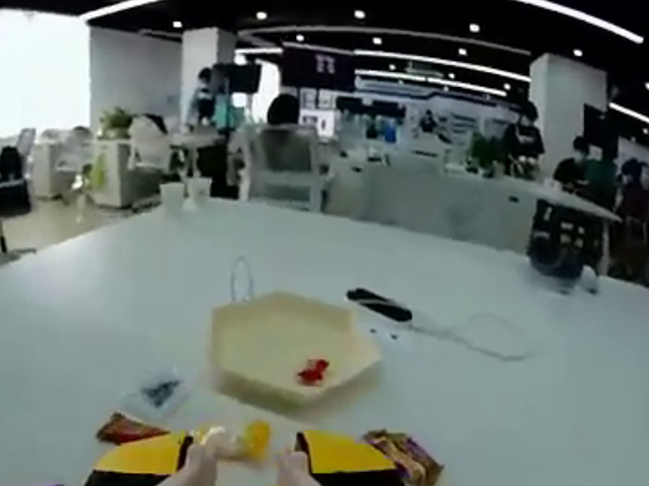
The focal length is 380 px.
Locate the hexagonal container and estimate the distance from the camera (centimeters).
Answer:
(284, 345), 47.7 centimeters

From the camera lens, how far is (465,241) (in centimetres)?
113.8

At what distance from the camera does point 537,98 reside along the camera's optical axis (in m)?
4.566

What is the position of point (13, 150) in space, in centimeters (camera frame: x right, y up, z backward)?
(-195.0, 63.5, -180.6)

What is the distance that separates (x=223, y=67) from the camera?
3.750 m

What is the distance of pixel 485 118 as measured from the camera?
5684 mm

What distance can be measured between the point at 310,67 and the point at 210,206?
2127mm

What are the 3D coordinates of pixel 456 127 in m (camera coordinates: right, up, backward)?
(2.218, 1.864, -5.831)

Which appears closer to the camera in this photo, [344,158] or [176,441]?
[176,441]

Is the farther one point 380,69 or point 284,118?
point 380,69

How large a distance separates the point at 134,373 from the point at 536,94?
590.8 cm

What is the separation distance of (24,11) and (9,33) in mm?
399

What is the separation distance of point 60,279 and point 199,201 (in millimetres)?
580

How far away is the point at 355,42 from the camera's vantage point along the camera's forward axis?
19.516 feet

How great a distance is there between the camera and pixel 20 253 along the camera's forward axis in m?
2.137

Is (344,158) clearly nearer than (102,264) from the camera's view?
No

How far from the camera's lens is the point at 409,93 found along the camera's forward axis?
5803 millimetres

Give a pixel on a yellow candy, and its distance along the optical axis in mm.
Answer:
(243, 438), 301 mm

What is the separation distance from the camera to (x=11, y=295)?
1.544ft
